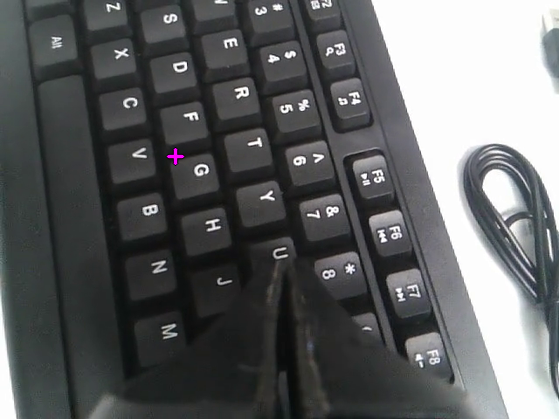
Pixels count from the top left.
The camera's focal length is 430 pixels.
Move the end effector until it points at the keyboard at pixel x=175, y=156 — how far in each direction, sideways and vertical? left by 3.6 centimeters / up by 3.4 centimeters
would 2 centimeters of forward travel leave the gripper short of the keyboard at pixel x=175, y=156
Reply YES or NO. YES
